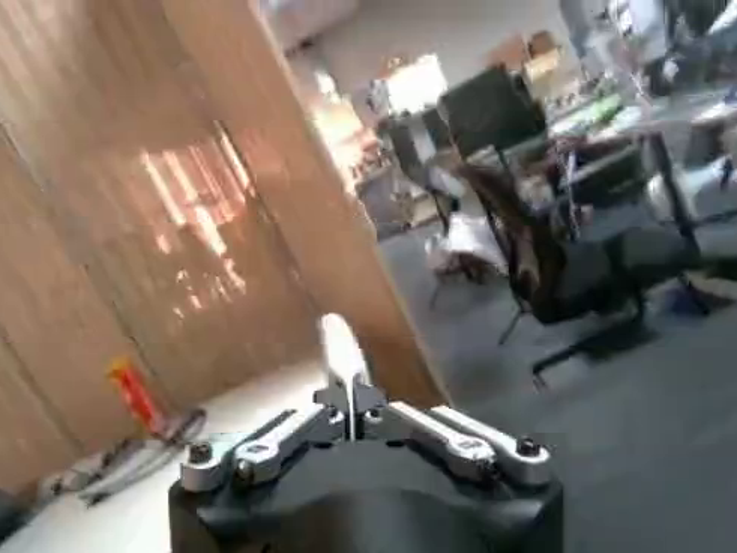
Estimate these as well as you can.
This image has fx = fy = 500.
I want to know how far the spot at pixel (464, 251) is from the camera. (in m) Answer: Roughly 3.46 metres from the viewpoint.
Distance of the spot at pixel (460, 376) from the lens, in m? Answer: It's about 2.60 metres away.
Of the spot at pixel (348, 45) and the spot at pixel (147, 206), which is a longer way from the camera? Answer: The spot at pixel (348, 45) is farther.
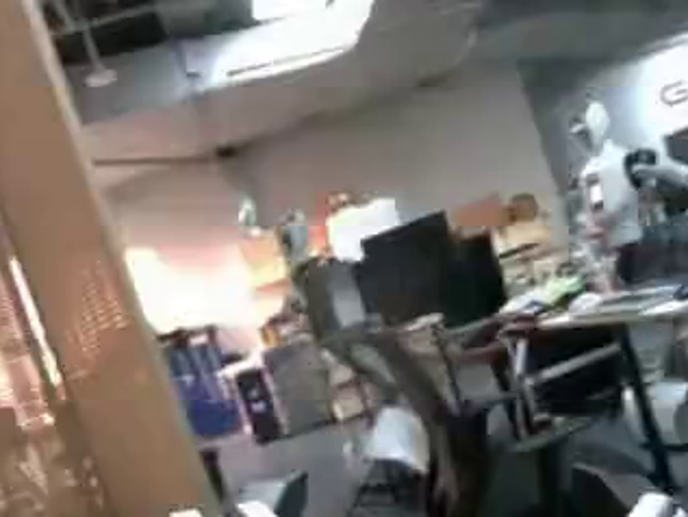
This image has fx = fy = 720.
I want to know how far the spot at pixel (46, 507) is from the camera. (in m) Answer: Roughly 1.25 metres from the viewpoint.
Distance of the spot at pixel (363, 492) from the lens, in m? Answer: It's about 3.85 metres away.
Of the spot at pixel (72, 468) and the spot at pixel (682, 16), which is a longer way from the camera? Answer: The spot at pixel (682, 16) is farther.
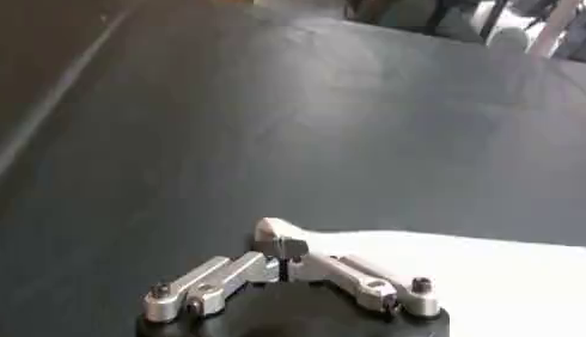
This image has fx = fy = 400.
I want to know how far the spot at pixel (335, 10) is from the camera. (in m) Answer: Roughly 2.97 metres from the viewpoint.
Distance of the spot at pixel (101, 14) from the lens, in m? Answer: It's about 0.41 metres away.
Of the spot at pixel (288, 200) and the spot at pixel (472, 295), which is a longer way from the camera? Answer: The spot at pixel (288, 200) is farther.
